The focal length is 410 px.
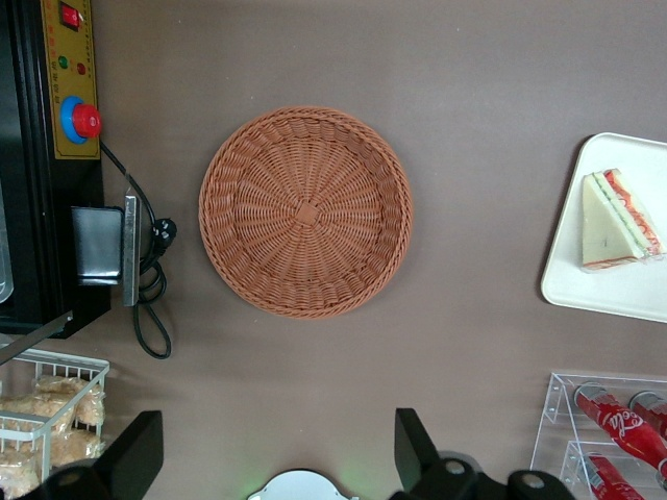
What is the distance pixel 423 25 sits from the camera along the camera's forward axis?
0.548 metres

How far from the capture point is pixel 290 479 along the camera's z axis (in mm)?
691

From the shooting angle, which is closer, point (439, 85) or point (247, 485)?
point (439, 85)

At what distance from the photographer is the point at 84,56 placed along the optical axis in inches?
20.36

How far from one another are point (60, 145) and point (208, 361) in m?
0.373

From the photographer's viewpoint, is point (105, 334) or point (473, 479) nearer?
point (473, 479)

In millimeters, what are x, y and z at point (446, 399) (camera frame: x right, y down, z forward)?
(185, 242, 675)

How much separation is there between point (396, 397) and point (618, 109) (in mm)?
549

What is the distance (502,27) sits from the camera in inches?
21.63

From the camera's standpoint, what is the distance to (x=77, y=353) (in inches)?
25.59

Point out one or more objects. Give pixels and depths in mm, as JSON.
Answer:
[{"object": "tray", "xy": [625, 297], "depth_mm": 638}]

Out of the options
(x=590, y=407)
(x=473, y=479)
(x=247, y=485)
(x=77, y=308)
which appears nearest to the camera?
(x=473, y=479)

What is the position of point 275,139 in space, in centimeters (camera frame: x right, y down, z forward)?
(-8.4, -16.0, 55.7)

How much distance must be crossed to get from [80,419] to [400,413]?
67.6 cm

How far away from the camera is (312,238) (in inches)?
23.39

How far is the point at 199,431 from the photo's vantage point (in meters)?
0.684

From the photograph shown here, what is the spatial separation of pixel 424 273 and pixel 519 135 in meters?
0.243

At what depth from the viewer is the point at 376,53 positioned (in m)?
0.555
